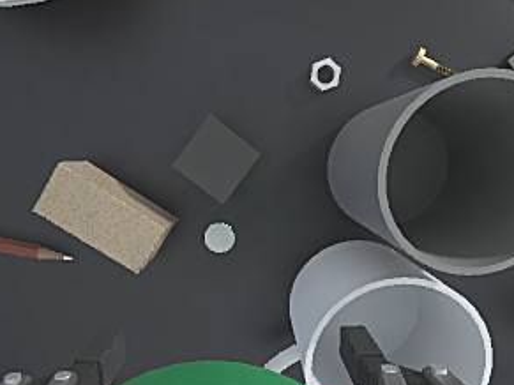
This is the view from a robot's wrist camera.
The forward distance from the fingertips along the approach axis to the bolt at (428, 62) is 112 mm.
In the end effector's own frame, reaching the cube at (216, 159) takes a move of 12 mm to the left, 71 mm up and 85 mm forward.
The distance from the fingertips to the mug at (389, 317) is 158 mm.
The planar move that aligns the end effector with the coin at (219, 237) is 13 mm to the left and 22 mm up.
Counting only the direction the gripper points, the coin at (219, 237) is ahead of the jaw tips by 119 mm.
